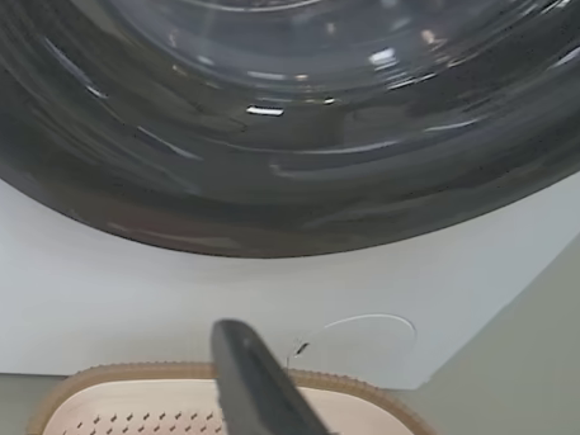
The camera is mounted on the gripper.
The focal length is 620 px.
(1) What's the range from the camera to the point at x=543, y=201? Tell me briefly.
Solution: About 516 millimeters from the camera.
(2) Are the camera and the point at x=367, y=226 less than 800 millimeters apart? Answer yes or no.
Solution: Yes
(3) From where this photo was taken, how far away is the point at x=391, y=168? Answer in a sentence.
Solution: The point at x=391, y=168 sits about 404 millimeters away.
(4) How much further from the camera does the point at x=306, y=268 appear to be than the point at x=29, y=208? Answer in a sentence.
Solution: It's 116 millimeters deeper.
